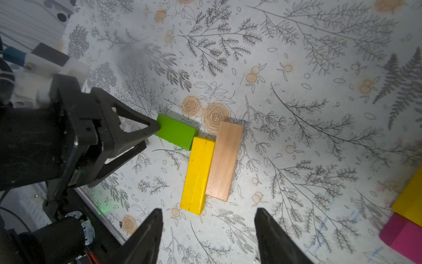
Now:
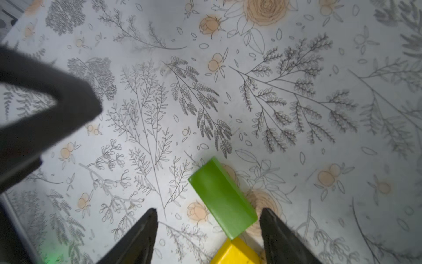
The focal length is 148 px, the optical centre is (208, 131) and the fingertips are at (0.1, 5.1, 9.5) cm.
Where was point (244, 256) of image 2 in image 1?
[203, 139]
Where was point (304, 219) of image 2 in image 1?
[245, 109]
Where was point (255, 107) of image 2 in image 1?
[198, 52]
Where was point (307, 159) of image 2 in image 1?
[237, 70]
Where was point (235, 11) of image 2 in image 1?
[172, 1]
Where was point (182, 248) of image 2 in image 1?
[177, 160]
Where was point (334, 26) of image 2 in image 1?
out of view
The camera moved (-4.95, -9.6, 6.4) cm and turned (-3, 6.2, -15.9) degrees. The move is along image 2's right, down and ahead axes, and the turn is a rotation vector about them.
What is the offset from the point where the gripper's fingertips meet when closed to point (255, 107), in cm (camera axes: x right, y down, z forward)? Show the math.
In image 1: (198, 52)
Lens distortion: small, but non-square pixels can throw off triangulation
Depth ≈ 13.8 cm
Right of the camera = (x - centre x) · depth / focal length = (255 - 208) · 13.8 / 148 = 4.4 cm
Down from the camera = (y - centre y) · depth / focal length = (107 - 131) · 13.8 / 148 = -2.2 cm
From the fingertips = (right, down, depth) - fingertips = (4.4, -2.2, 13.8) - (0.1, 5.1, 9.5) = (4.3, -7.3, 4.3) cm
Would closing now pinch that exact spot? no
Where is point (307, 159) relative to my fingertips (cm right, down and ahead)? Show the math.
In image 1: (237, 70)
Lens distortion: small, but non-square pixels can throw off triangulation
Depth ≈ 12.9 cm
Right of the camera ≈ 8.6 cm
Down from the camera ≈ 2.2 cm
From the fingertips = (right, down, depth) - fingertips = (8.6, 2.2, 12.9) - (0.1, 5.1, 9.5) = (8.5, -2.9, 3.4) cm
Would closing now pinch that exact spot? no
